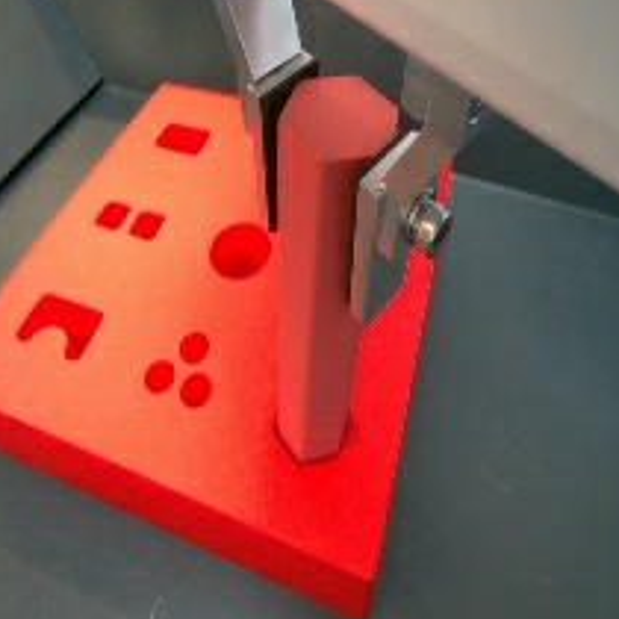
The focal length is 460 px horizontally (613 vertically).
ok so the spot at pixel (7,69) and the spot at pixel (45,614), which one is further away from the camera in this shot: the spot at pixel (7,69)
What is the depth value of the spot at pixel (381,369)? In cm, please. approximately 22.3 centimetres
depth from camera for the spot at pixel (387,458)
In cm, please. approximately 19.9 centimetres
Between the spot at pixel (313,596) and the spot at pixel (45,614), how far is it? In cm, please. approximately 13.0 centimetres
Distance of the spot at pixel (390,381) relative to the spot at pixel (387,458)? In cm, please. approximately 3.1 centimetres
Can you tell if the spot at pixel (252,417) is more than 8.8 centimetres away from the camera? yes
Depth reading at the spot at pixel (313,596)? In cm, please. approximately 21.1 centimetres
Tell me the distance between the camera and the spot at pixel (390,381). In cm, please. approximately 22.0 centimetres
